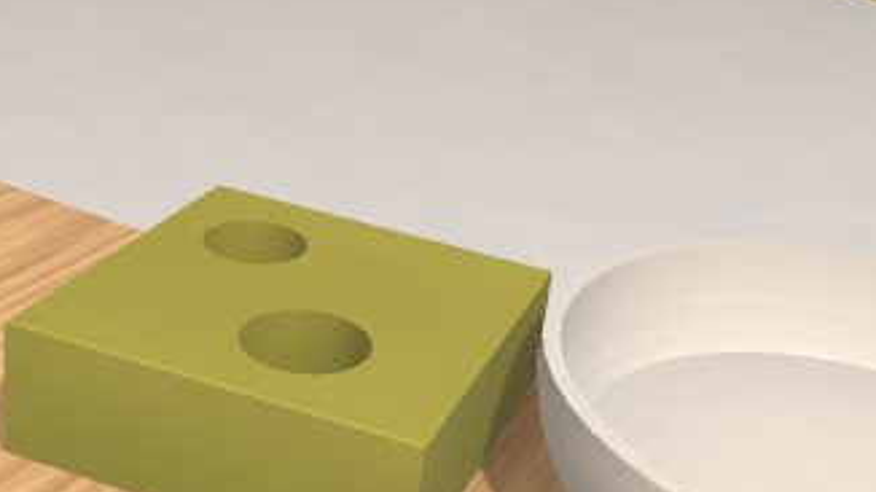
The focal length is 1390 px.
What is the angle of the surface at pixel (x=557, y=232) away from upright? 90 deg.
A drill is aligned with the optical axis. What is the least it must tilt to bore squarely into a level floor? 66 deg.
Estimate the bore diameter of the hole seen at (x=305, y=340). 1.0 inches.
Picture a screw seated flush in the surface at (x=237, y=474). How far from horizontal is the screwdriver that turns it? 0 deg.
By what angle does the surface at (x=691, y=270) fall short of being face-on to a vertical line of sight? 87 deg.
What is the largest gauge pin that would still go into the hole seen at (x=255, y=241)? 0.9 inches.
